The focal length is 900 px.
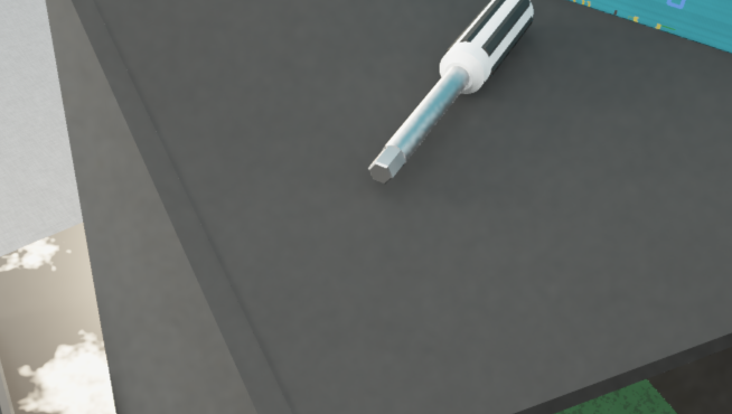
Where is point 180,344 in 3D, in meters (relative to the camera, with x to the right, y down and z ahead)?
(-0.062, 0.046, 0.303)

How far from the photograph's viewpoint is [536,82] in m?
0.340

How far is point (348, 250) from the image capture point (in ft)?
0.867

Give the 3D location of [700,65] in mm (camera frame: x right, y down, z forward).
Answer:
(133, -56, 359)

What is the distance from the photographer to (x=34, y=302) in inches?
31.43

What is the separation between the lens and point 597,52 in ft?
1.181

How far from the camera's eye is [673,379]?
1.682 ft

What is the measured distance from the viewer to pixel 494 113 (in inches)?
12.69

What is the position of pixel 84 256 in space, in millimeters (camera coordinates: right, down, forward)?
(-264, 47, 845)

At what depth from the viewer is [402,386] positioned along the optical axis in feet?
0.752

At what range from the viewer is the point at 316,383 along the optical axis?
0.228 m

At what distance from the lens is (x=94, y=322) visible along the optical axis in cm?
78.7
